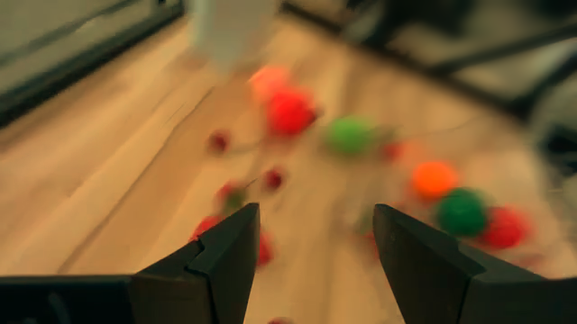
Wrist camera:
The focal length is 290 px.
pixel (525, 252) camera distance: 40.3 cm
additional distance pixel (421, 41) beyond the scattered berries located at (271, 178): 44.2 cm
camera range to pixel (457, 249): 7.0 cm
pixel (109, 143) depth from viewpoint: 30.8 cm
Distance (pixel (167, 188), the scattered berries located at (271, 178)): 10.8 cm
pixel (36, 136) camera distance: 28.7 cm
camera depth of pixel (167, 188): 29.7 cm
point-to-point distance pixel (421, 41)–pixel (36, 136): 82.4 cm
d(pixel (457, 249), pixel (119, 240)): 26.6 cm
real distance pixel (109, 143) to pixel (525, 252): 54.8 cm
